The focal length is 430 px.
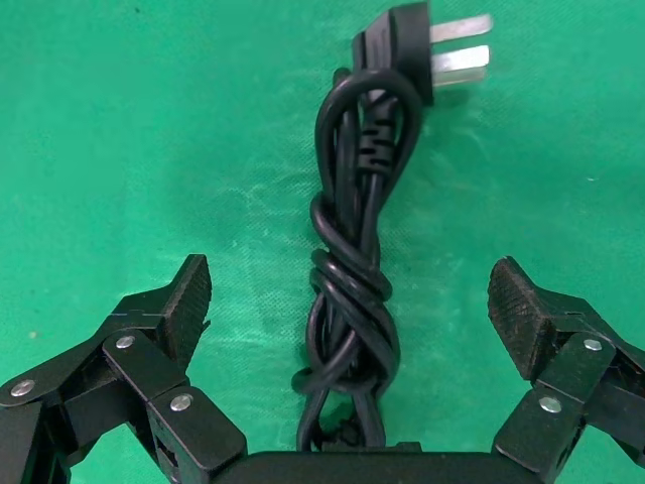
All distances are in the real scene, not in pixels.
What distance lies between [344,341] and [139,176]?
13.0cm

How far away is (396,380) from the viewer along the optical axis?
21.5cm

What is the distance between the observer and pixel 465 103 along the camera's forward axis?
0.199m

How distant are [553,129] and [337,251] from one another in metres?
0.113

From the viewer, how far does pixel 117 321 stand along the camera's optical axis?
0.379 feet

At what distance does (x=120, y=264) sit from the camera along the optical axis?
0.725 feet

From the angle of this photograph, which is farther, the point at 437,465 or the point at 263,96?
the point at 263,96

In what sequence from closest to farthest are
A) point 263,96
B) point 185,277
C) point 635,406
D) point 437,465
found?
point 437,465 < point 635,406 < point 185,277 < point 263,96

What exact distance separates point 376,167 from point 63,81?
0.532ft

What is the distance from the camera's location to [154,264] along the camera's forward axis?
0.220 m

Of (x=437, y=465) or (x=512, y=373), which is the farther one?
(x=512, y=373)

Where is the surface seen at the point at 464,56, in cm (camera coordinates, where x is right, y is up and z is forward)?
(5.9, 7.7, 18.2)

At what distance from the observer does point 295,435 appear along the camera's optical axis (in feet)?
0.722

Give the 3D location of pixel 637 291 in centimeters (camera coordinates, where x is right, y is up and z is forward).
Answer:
(14.3, -2.3, 20.1)

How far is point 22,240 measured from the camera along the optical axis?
0.737 feet

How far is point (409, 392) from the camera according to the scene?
21.5 cm

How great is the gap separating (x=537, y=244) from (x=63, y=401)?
19.3cm
